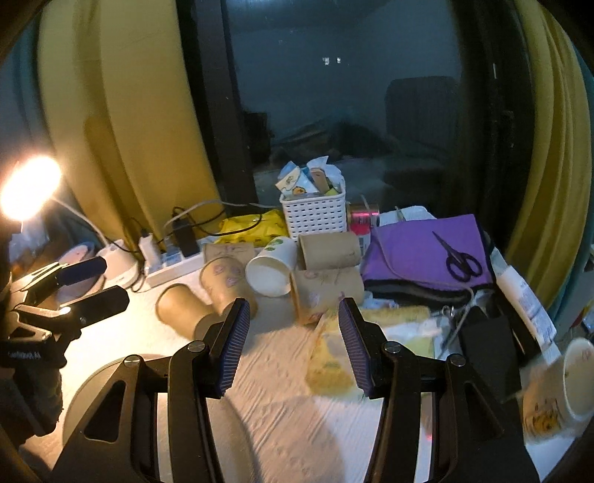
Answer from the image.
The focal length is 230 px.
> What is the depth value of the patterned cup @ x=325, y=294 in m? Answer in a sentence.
The patterned cup @ x=325, y=294 sits about 0.254 m away.
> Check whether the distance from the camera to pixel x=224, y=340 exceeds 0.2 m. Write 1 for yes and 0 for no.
0
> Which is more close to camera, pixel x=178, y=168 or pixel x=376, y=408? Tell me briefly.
Pixel x=376, y=408, I think.
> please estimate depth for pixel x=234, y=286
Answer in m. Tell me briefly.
About 0.289 m.
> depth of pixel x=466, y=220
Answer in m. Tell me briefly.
0.319 m from the camera.
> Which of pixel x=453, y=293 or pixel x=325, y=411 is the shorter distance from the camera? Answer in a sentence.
Pixel x=325, y=411 is closer to the camera.
